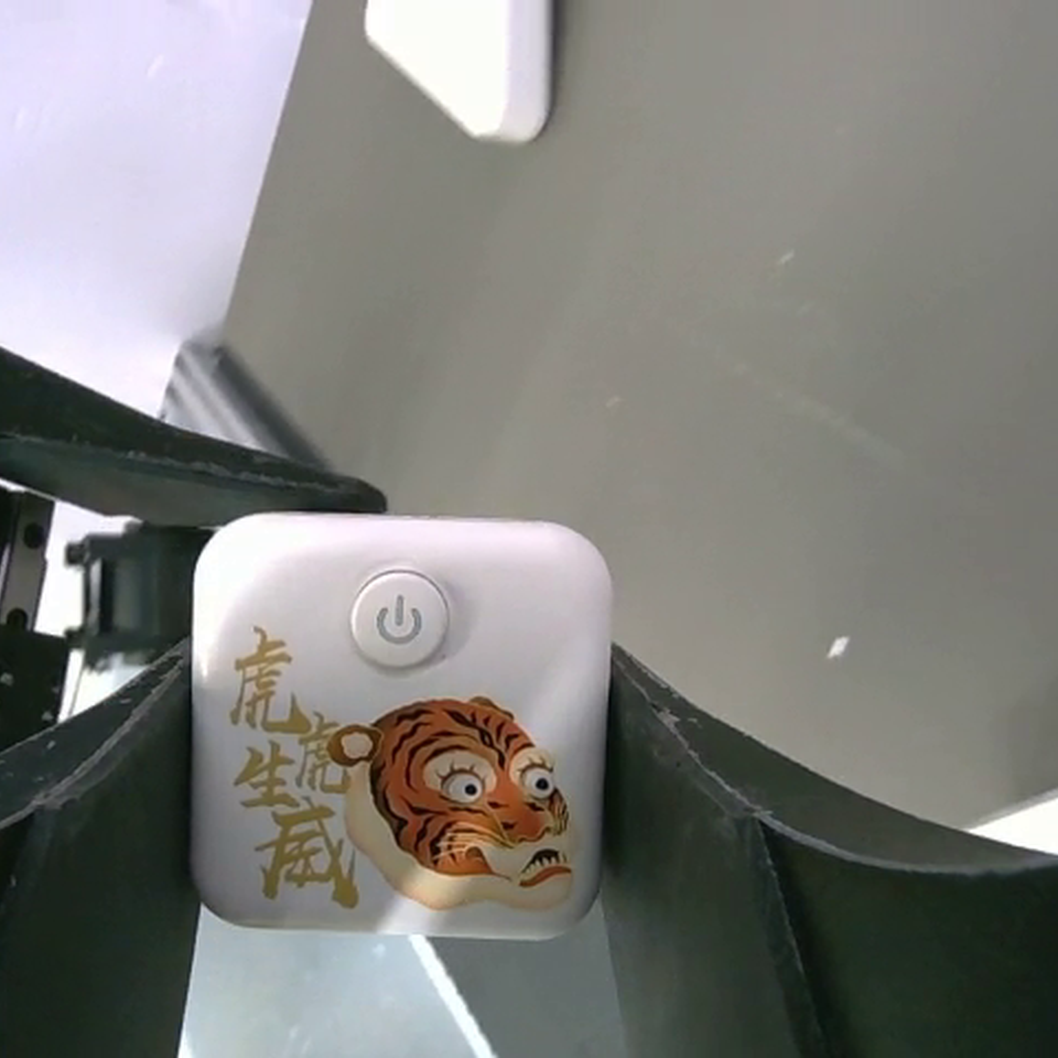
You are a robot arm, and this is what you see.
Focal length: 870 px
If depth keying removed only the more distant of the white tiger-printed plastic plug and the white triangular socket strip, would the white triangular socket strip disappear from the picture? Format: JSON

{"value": "yes"}

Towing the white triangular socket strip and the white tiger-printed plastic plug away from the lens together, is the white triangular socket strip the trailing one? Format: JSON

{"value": "no"}

